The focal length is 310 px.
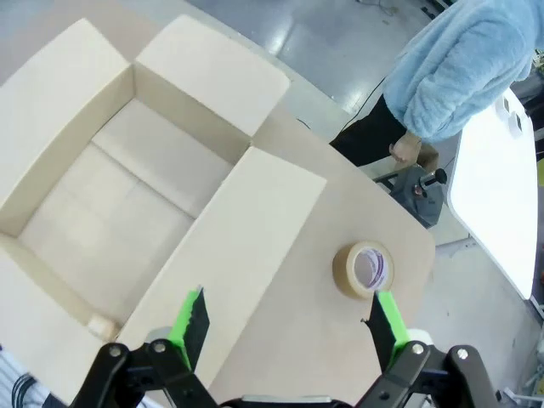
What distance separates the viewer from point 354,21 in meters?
2.31

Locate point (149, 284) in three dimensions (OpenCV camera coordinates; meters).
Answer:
(-0.195, 0.115, 0.442)

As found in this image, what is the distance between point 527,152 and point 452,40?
2.975 feet

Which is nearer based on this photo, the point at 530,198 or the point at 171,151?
the point at 171,151

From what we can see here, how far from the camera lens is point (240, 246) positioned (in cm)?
40.2

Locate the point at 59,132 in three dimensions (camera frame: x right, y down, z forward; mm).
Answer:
(-316, -118, 362)

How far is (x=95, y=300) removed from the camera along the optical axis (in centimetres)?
40.6

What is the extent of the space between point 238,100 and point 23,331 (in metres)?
0.46

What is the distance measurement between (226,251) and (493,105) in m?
1.33

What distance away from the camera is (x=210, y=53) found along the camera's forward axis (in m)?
0.44

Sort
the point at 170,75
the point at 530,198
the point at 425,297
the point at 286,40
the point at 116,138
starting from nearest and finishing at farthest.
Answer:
1. the point at 170,75
2. the point at 116,138
3. the point at 530,198
4. the point at 425,297
5. the point at 286,40

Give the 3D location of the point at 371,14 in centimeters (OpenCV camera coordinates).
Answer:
(98.4, -195.7, 245.0)

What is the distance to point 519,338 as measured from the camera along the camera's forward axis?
80.52 inches

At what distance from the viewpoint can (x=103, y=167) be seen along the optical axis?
463mm

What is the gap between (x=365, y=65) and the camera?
6.974 ft

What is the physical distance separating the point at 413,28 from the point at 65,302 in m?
3.67

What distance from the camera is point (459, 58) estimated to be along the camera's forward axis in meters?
0.59

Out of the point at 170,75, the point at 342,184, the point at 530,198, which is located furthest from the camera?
the point at 530,198

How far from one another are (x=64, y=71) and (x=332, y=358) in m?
0.67

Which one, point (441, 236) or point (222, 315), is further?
point (441, 236)

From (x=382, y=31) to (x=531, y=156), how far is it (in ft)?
6.46

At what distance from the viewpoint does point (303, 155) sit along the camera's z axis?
0.60 metres
